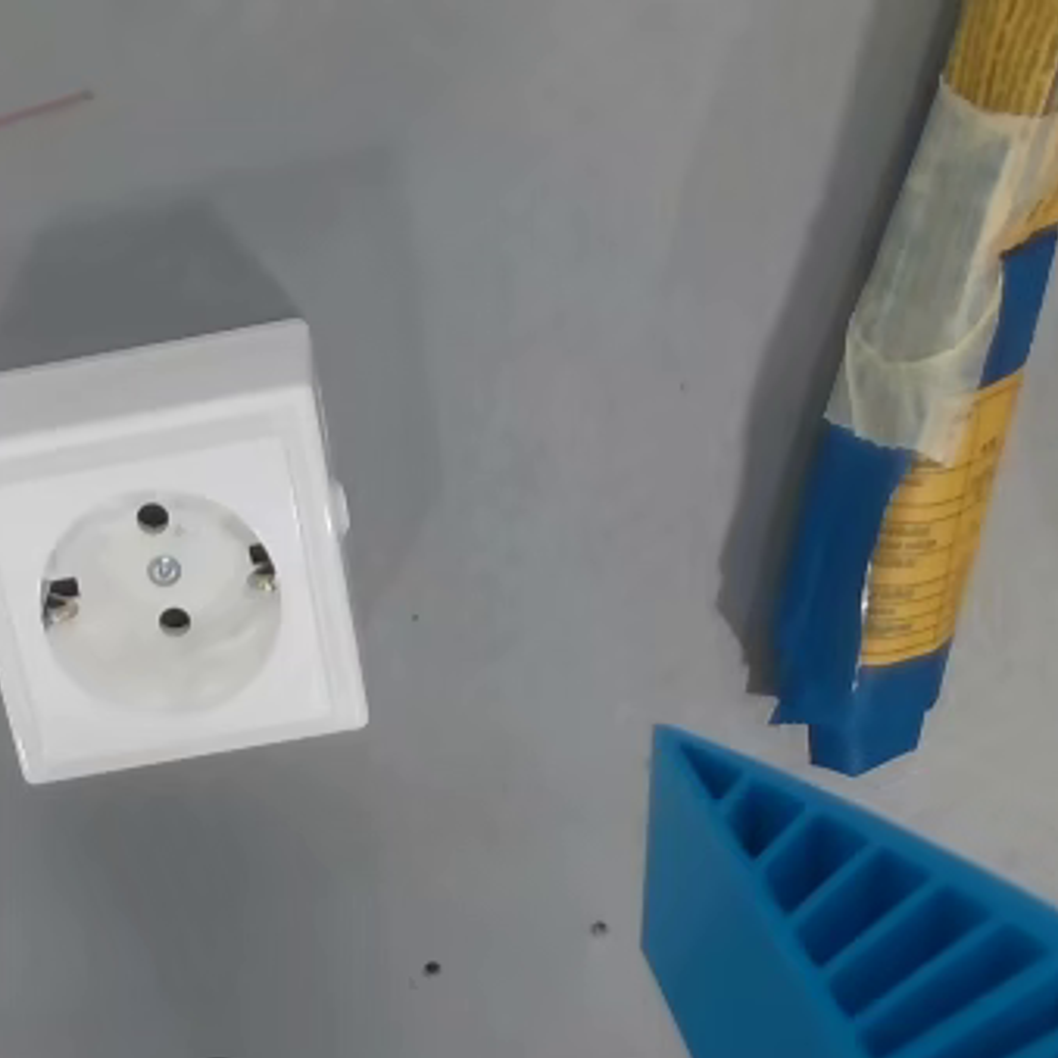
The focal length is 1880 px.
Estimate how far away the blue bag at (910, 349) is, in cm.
31.7
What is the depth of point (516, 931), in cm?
39.9
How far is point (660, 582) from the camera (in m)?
0.366
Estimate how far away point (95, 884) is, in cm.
39.2
